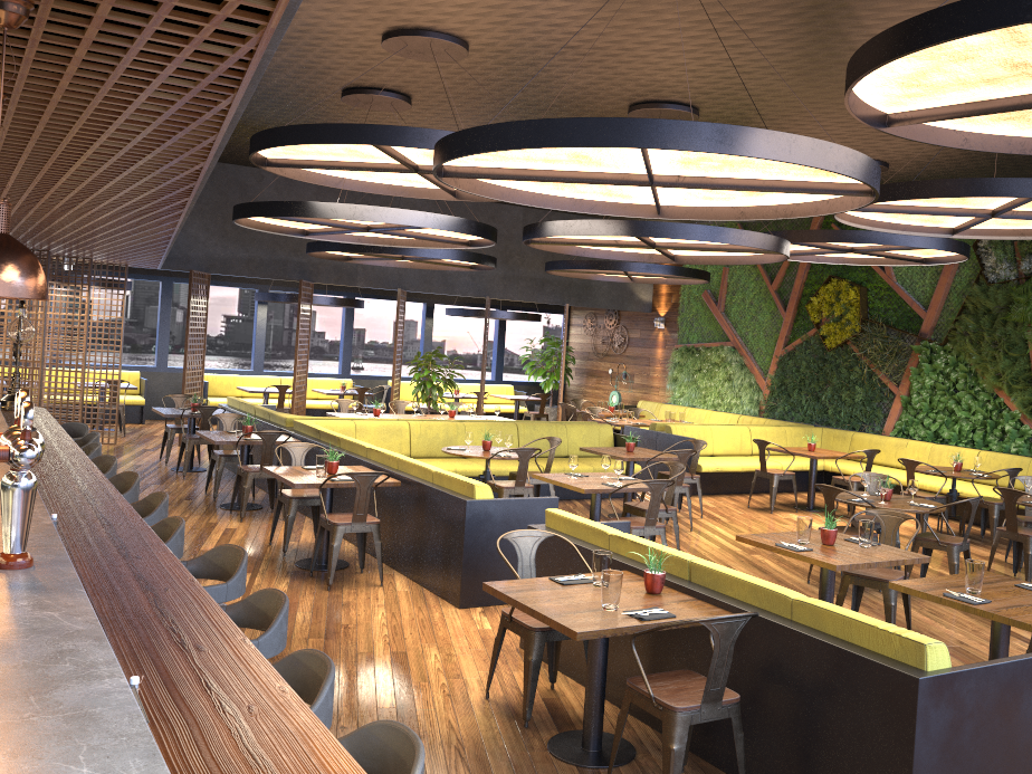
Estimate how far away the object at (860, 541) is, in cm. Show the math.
Edge pixels: (845, 541), (878, 540)
Physical size ≈ 22.8 cm
Size in the image = √((878 - 845)² + (541 - 540)²) = 33 px
Focal length ≈ 990 px
Distance = focal length × physical size / size in the image = 990 × 22.8 / 33 = 684.0 cm
